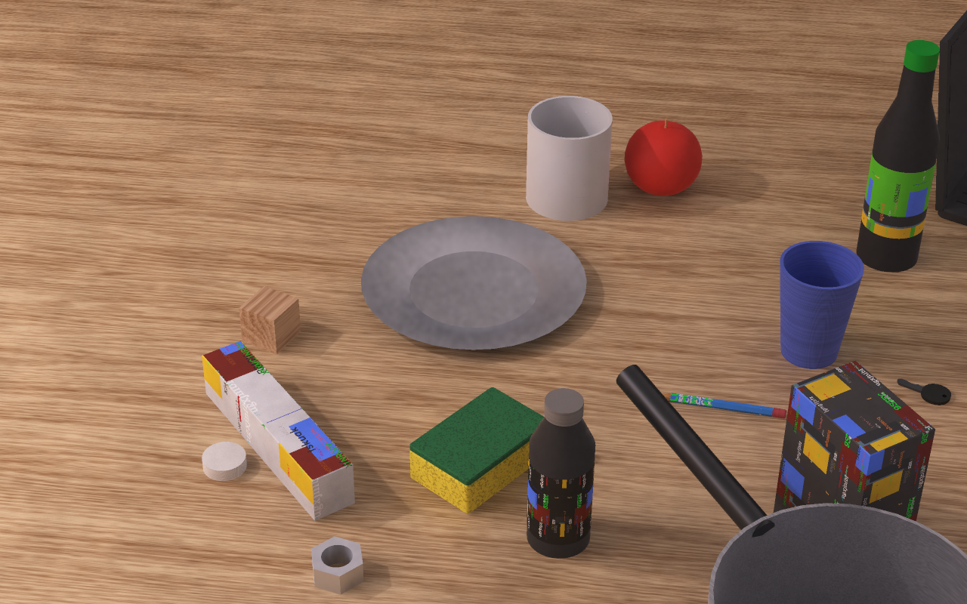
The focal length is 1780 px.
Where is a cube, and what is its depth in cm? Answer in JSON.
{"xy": [270, 319], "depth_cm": 160.4}
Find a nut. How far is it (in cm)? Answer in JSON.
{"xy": [339, 574], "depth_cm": 137.6}
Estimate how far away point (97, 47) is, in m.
2.08
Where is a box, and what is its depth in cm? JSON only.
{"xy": [279, 430], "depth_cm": 147.3}
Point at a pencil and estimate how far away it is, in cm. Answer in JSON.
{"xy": [726, 405], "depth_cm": 156.2}
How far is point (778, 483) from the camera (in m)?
1.42
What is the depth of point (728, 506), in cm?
130.7
